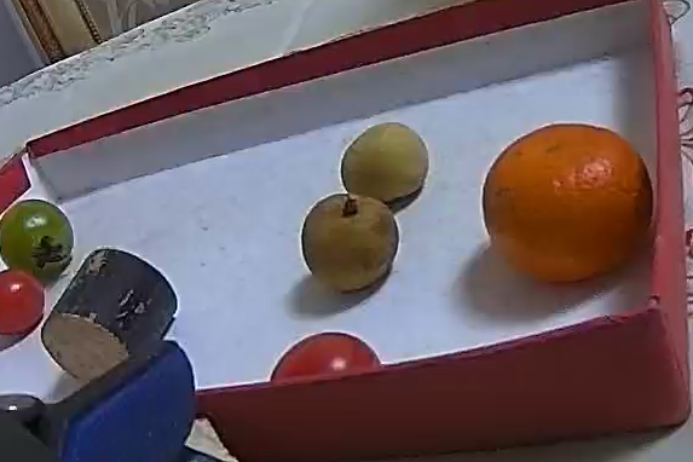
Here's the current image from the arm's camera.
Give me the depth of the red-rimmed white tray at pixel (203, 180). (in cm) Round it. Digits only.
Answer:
38
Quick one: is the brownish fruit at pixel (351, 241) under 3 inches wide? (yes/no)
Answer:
Yes.
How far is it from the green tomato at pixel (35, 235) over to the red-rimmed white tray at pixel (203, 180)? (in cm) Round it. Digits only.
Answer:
8
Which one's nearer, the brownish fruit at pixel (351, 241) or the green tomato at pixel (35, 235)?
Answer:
brownish fruit
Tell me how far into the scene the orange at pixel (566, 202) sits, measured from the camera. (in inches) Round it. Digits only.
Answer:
9
